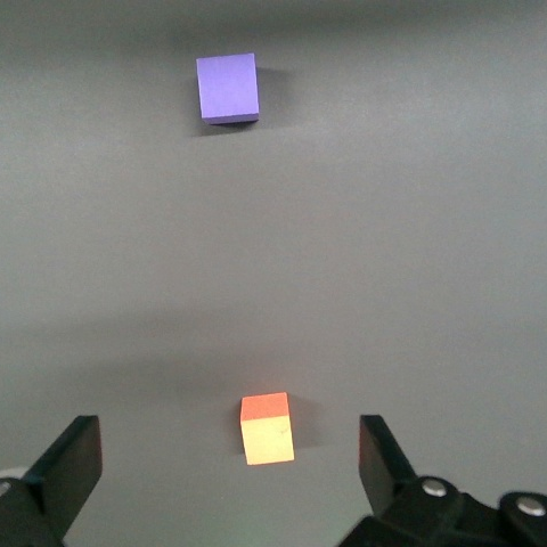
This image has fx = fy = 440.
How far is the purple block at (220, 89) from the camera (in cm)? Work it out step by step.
Real size ≈ 6.1 cm
Edges: (200, 91), (256, 86)
Size in the image = sqrt((256 - 200)^2 + (91 - 86)^2) = 56 px
Distance from the camera = focal length * real size / size in the image = 440 * 6.1 / 56 = 47.9 cm
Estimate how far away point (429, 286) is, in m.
0.562
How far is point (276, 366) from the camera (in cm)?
58.8
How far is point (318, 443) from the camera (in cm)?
61.1
